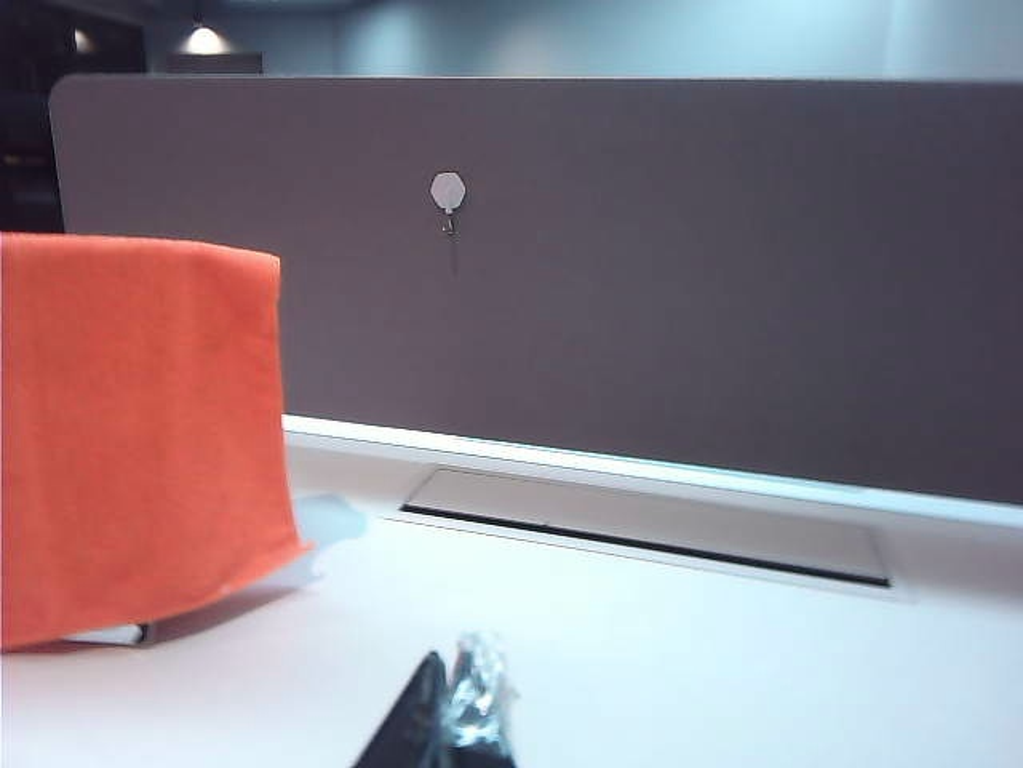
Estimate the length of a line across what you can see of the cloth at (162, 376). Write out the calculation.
True span: about 21.8 cm
Edge pixels: (162, 240), (162, 620)
Apparent span = 620 - 240 = 380 px
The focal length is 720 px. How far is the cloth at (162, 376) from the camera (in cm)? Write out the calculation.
Depth = focal length * true span / apparent span = 720 * 21.8 / 380 = 41.3 cm
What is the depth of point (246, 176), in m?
0.677
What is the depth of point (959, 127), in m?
0.531
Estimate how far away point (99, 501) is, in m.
0.414
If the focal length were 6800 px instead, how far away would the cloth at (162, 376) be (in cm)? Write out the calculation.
Depth = focal length * true span / apparent span = 6800 * 21.8 / 380 = 390.1 cm
